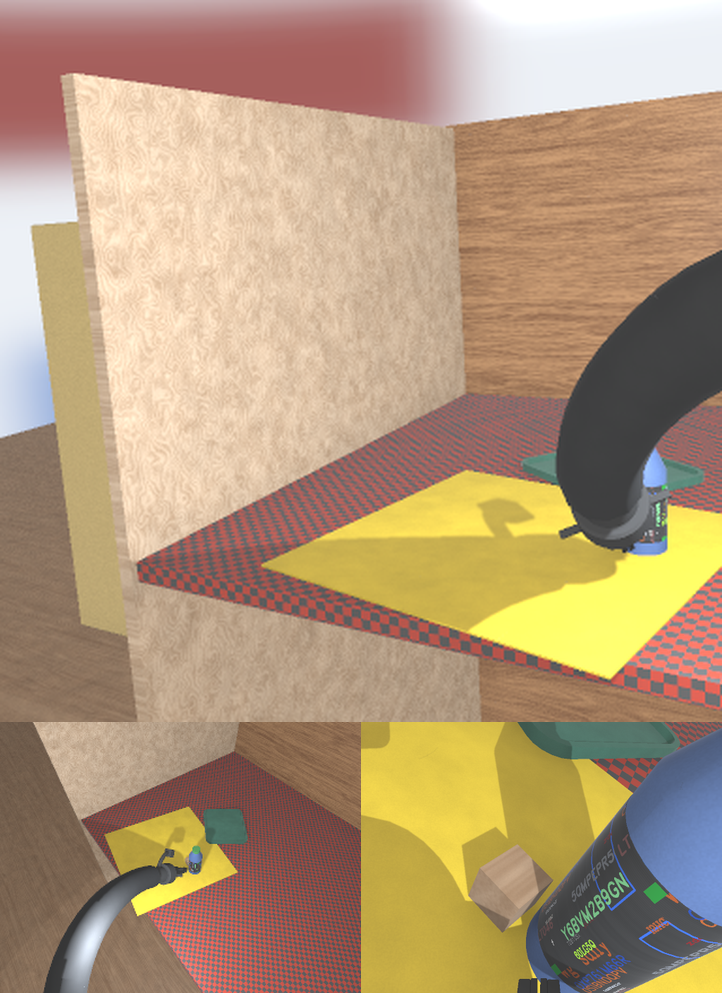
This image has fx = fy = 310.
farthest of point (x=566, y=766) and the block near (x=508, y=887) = point (x=566, y=766)
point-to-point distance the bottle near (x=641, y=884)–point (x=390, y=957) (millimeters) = 96
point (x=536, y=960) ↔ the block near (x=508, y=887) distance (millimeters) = 34
